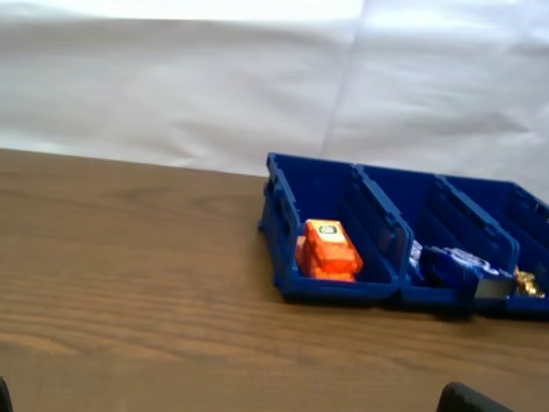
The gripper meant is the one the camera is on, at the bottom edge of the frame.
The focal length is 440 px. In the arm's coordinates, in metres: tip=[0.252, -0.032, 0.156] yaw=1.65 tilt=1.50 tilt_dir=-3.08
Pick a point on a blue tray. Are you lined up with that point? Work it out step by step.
Blue tray: at (491, 231)
Where the gripper would land if lowered straight down: below the image
Offset right in the image ~ 0.244 m
Offset up in the image ~ 0.292 m
Image right, in the arm's axes = (cos(yaw), sin(yaw)) = (cos(1.65), sin(1.65)) = (-0.079, 0.997)
Image up, in the arm's axes = (-sin(yaw), cos(yaw)) = (-0.997, -0.079)
Move = offset right * image right + offset up * image up = 0.244 * (-0.079, 0.997) + 0.292 * (-0.997, -0.079) = (-0.310, 0.220) m
New position = tip + move = (0.252, -0.032) + (-0.310, 0.220) = (-0.058, 0.188) m
Length of the move = sqrt((-0.310)**2 + 0.220**2) = 0.380 m
Lined up (within 0.02 m)? 0.380 >= 0.02, so no
